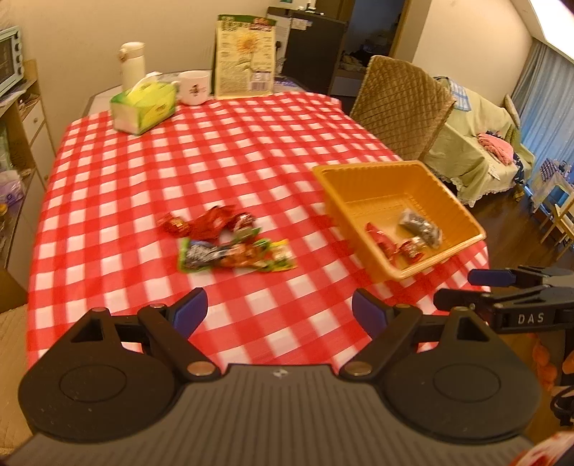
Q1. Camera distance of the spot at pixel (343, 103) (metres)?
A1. Roughly 3.111 metres.

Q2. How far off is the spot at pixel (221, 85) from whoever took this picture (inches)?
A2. Roughly 26.7 inches.

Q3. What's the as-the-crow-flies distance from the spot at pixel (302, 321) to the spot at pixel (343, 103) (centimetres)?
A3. Roughly 337.2 centimetres.

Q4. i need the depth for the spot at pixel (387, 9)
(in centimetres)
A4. Roughly 258.7 centimetres.

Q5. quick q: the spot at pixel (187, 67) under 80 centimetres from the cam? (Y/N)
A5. N.

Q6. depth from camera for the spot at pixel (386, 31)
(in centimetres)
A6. Roughly 317.6 centimetres.

